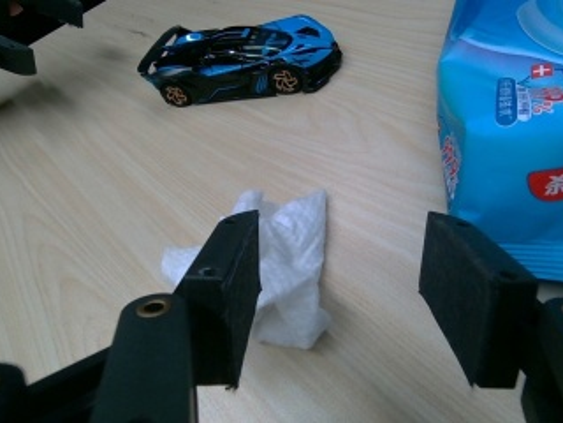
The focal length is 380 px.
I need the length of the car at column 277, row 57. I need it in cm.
15.0 centimetres.
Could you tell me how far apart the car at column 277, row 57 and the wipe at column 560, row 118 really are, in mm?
195 millimetres.
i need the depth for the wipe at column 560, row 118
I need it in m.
0.112 metres.
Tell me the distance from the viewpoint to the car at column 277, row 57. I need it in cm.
26.4 centimetres.
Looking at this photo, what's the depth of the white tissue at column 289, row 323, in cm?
15.7 centimetres.
